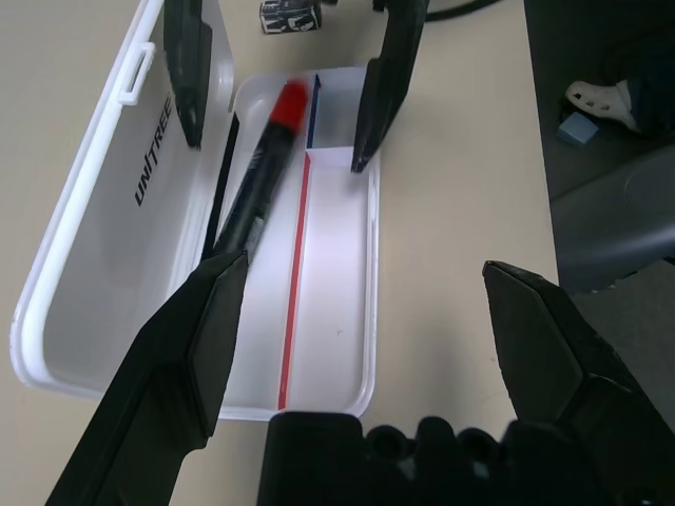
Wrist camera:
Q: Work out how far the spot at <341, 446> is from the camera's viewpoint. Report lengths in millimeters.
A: 59 mm
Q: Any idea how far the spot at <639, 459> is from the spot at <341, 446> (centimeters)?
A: 4.8 cm
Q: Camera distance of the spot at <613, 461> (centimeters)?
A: 6.9 cm
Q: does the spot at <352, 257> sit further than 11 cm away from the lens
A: Yep
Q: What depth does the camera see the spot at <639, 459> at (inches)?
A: 2.6 in
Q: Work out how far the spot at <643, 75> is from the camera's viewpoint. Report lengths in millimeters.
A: 925 mm
